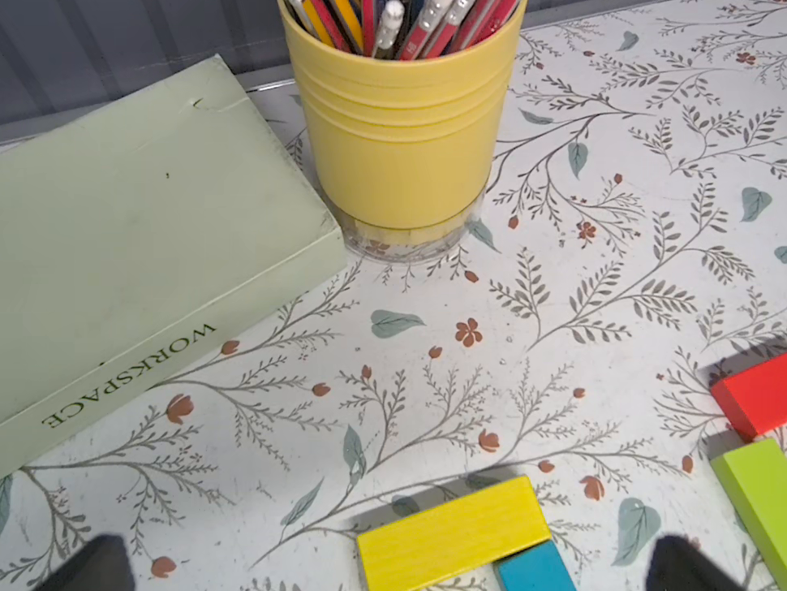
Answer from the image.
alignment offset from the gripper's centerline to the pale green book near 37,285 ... Left by 7.7 inches, then down by 2.6 inches.
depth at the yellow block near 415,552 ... 10.1 inches.
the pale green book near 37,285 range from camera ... 12.1 inches.
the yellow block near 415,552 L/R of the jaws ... Right.
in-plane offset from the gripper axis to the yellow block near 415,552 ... Right by 0.6 inches, then down by 5.8 inches.
